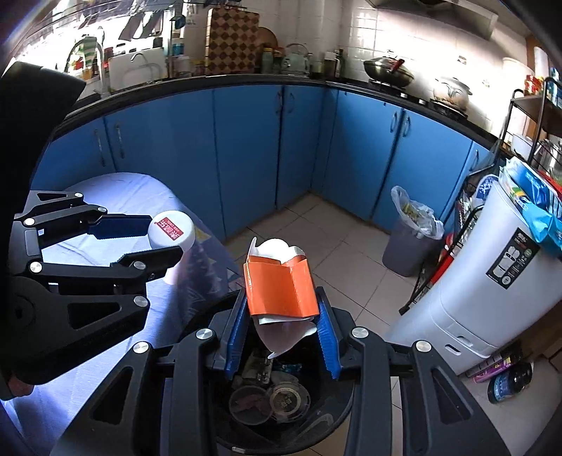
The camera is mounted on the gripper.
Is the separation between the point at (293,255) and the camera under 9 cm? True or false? false
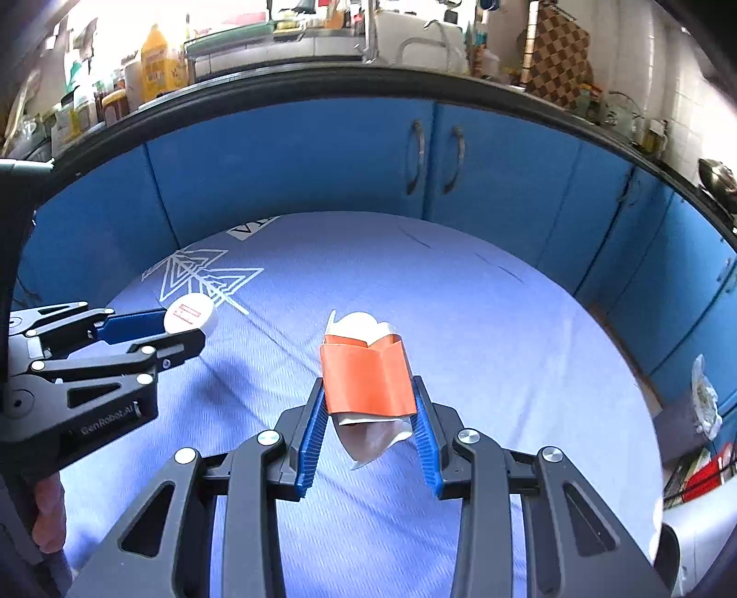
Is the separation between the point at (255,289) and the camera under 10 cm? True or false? false
